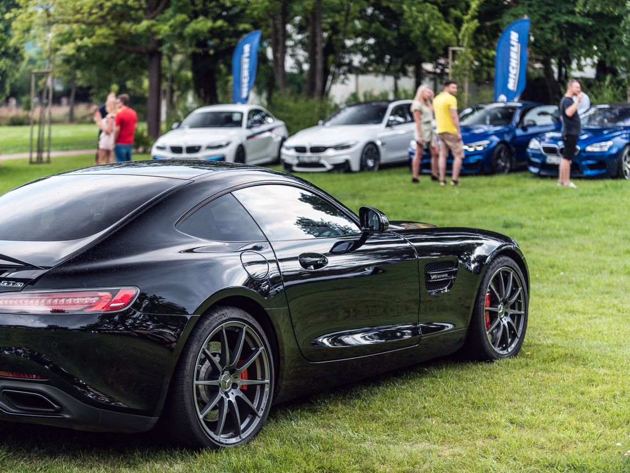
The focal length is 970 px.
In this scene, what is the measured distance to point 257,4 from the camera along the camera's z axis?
89.6ft

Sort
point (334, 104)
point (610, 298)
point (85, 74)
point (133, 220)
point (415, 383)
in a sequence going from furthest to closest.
point (85, 74), point (334, 104), point (610, 298), point (415, 383), point (133, 220)

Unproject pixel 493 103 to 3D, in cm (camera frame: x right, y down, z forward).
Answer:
(384, -286, 2086)

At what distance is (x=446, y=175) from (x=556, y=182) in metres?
2.60

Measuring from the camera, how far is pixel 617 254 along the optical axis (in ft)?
35.6

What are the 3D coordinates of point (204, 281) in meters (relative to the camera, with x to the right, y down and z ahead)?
(-0.51, 0.21, 4.44)

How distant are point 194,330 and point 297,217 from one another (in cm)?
117

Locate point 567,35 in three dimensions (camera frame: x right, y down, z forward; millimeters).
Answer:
(7399, -5904, 28475)

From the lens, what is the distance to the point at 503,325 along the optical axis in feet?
21.4

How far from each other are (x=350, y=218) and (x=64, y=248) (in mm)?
1947

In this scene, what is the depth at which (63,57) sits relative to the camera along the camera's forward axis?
32.3m

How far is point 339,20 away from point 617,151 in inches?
609

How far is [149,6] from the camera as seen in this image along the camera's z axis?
31.7 meters

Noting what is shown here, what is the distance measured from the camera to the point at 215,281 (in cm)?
449

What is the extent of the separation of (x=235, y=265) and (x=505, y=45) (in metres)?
19.5

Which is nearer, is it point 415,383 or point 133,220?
point 133,220

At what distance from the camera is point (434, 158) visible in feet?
59.8

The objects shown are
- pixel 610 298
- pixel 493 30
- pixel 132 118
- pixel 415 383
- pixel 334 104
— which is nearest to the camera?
pixel 415 383

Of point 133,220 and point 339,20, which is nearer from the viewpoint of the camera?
point 133,220

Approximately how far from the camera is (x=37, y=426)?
486 centimetres

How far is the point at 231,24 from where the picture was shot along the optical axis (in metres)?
32.8

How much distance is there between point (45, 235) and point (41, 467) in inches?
41.7

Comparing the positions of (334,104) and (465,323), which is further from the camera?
(334,104)
